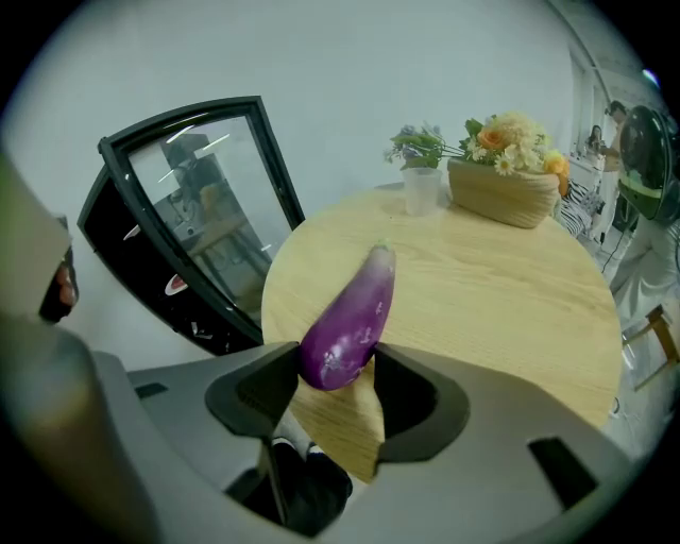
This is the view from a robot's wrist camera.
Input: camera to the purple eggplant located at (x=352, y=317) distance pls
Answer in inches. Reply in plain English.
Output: The distance between the lens and the purple eggplant located at (x=352, y=317) is 4 in.
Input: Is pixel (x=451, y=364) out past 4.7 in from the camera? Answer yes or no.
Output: No.
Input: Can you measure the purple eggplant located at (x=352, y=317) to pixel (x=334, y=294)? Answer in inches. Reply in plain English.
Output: Going straight from the purple eggplant located at (x=352, y=317) to pixel (x=334, y=294) covers 3 in.
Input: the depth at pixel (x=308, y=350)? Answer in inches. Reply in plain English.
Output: Pixel (x=308, y=350) has a depth from the camera of 3 in.
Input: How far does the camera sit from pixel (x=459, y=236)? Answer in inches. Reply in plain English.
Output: Pixel (x=459, y=236) appears at a camera distance of 8 in.
